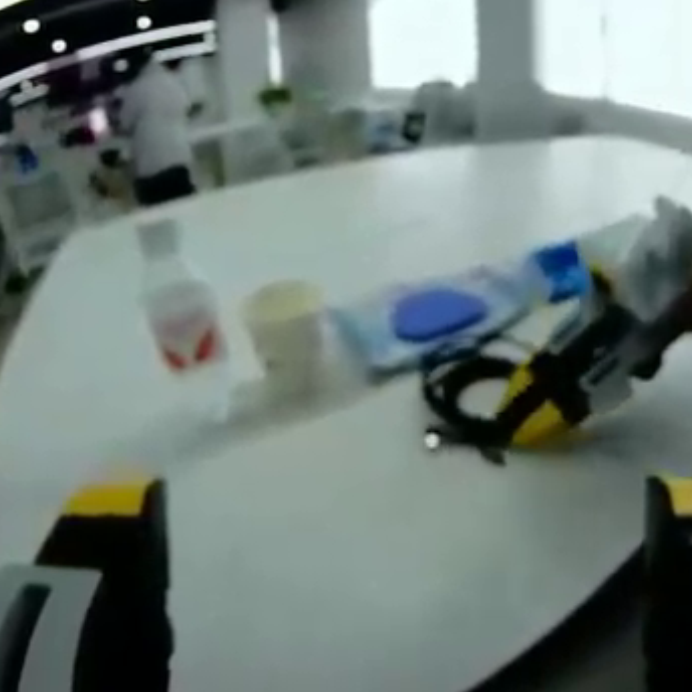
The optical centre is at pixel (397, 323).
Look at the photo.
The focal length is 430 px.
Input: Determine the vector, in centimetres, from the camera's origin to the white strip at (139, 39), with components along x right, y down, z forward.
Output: -371.0, -379.8, 439.2
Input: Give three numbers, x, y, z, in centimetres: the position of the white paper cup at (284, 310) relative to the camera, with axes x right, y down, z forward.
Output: -9.2, 0.5, 33.5
